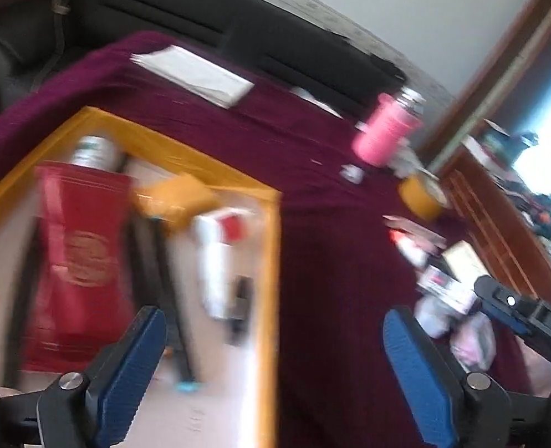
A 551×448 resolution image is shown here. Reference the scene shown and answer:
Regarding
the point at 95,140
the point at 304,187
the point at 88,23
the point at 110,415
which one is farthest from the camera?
the point at 88,23

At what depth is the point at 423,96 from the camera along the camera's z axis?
177.5 cm

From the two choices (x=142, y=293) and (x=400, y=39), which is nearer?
(x=142, y=293)

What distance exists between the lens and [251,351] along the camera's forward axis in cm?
24.9

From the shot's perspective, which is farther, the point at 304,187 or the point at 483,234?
the point at 483,234

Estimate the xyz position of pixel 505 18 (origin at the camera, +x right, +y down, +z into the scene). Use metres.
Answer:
(1.342, -1.190, 1.364)

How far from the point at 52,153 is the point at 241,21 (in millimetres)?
1334

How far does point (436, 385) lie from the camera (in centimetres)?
7.2

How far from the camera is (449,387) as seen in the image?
0.229ft

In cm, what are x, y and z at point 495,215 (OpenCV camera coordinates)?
(87.0, -3.3, 114.7)

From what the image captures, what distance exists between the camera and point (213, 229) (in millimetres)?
288

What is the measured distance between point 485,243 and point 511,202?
20.0 cm

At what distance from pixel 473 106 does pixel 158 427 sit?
1.92 m

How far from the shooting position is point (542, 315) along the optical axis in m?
0.17

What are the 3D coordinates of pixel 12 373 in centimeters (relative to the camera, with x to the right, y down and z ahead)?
(-15.5, 8.9, 14.2)

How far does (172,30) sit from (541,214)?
166.5 centimetres

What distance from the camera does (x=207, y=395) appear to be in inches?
8.16

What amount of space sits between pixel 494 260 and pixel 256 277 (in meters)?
1.15

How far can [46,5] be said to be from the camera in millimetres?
944

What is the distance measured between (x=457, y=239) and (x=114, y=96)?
0.70m

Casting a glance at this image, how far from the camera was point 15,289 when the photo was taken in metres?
0.18

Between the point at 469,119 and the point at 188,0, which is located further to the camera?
the point at 469,119

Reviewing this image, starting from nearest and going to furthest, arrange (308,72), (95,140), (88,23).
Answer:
(95,140)
(88,23)
(308,72)
